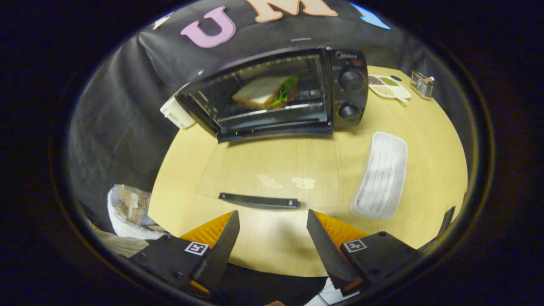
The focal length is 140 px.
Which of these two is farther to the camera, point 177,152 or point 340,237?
point 177,152

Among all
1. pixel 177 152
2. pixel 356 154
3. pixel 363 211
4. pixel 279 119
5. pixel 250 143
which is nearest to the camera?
pixel 363 211

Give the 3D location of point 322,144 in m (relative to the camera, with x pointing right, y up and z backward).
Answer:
(0.097, 0.034, -0.270)

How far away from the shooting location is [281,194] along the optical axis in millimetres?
248

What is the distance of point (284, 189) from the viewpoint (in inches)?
9.84

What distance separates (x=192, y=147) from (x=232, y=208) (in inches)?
11.47

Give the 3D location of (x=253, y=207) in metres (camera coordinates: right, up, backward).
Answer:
(-0.040, -0.106, -0.248)

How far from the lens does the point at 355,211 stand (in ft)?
0.56

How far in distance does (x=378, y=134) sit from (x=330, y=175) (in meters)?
0.13

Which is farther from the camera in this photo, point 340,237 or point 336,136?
point 336,136

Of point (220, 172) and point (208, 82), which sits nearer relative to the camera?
point (208, 82)

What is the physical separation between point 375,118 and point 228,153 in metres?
0.38

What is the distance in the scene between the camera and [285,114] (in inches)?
10.58

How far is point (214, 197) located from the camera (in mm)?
288

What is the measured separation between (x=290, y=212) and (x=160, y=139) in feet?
2.63

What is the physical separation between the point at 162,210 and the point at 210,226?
430 mm

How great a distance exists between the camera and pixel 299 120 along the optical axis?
0.27 metres

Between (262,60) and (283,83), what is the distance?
10.0 centimetres

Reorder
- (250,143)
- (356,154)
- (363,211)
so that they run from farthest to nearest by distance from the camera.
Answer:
1. (250,143)
2. (356,154)
3. (363,211)

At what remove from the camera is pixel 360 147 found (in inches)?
9.40

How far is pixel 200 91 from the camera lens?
0.23 m

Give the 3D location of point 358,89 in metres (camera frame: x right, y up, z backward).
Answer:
(0.117, 0.112, -0.144)

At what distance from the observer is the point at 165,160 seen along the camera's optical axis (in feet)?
1.49
